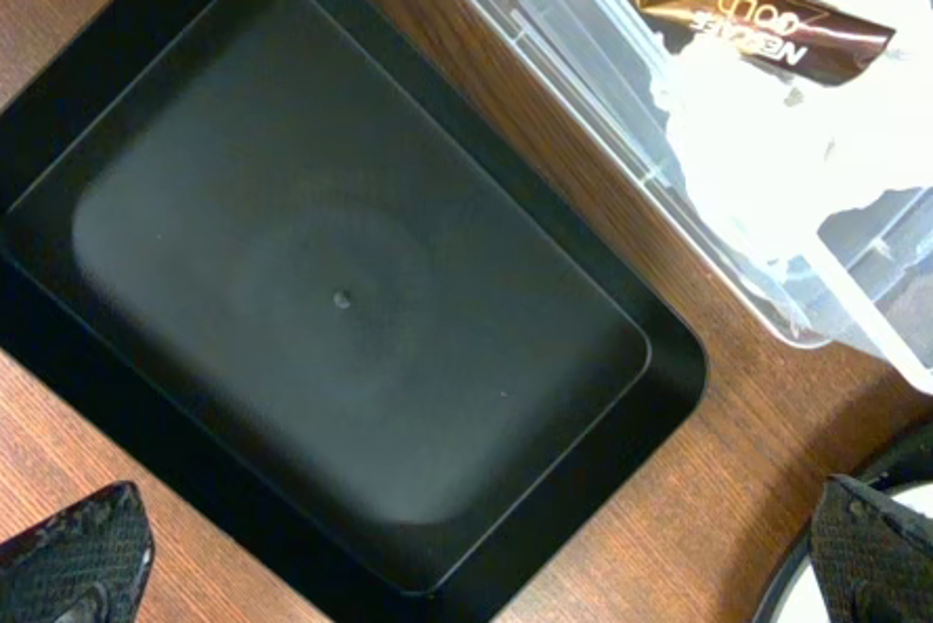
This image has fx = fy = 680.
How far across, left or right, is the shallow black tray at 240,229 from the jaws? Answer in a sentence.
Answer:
Taken left-right from the claw, the shallow black tray at 240,229 is located 105 millimetres to the left.
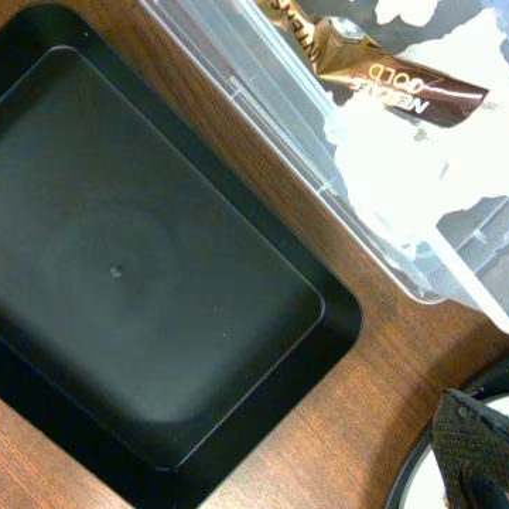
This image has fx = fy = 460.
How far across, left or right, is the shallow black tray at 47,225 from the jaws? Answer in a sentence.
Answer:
Taken left-right from the claw, the shallow black tray at 47,225 is located 105 millimetres to the left.
